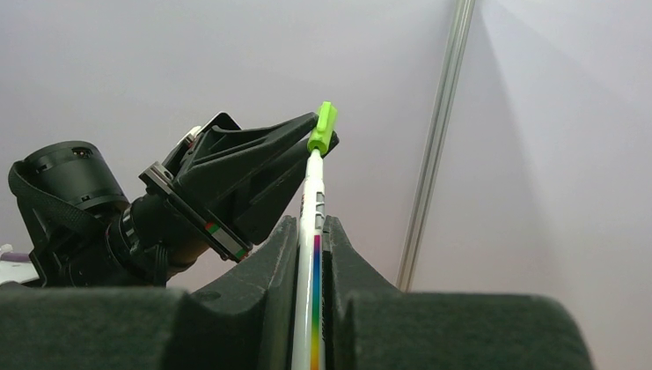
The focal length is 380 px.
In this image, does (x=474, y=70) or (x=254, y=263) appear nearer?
(x=254, y=263)

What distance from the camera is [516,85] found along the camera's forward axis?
0.77 metres

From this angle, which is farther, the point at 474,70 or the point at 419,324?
the point at 474,70

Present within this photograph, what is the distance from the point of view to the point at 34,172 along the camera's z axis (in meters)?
0.26

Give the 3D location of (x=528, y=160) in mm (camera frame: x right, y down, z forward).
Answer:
(405, -49, 750)

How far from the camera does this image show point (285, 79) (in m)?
0.74

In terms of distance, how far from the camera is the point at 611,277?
628 millimetres

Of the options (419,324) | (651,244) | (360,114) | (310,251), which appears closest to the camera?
(419,324)

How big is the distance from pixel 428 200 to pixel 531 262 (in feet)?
0.91

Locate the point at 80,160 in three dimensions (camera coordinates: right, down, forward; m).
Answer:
(-0.176, -0.017, 0.269)

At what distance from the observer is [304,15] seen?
731 millimetres

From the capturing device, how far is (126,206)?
0.28 m

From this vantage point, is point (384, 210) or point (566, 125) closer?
point (566, 125)

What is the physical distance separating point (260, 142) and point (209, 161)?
1.29 inches

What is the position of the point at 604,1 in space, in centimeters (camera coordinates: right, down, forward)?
(48.8, -32.1, 64.5)

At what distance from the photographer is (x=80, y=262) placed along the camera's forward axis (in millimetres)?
251

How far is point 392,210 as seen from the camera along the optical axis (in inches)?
36.51

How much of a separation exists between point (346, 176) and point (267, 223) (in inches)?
24.49

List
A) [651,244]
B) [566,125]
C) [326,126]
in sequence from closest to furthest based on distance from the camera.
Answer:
[326,126] < [651,244] < [566,125]

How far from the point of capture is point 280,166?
8.28 inches

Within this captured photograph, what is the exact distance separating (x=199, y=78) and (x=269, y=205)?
1.814 feet

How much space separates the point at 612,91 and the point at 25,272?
837 millimetres

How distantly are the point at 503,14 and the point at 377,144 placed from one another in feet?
1.27
